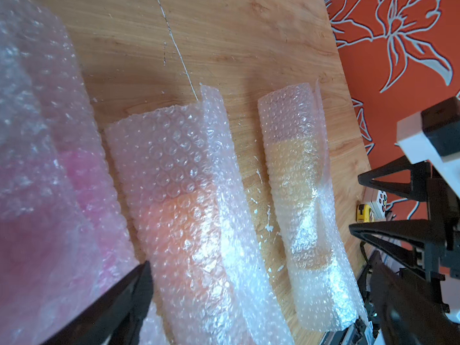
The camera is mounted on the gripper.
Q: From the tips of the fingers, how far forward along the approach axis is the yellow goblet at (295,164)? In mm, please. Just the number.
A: 197
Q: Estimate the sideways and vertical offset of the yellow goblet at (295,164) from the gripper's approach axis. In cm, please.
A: 4.7 to the right, then 6.1 down
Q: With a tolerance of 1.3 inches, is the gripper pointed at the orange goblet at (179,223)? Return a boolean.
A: False
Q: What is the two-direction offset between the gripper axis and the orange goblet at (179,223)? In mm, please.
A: 59 to the left, then 27 down
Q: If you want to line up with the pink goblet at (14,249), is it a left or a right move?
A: left
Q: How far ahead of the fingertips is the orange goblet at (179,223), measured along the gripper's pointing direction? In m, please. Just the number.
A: 0.058
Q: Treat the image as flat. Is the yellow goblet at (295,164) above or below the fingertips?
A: Above
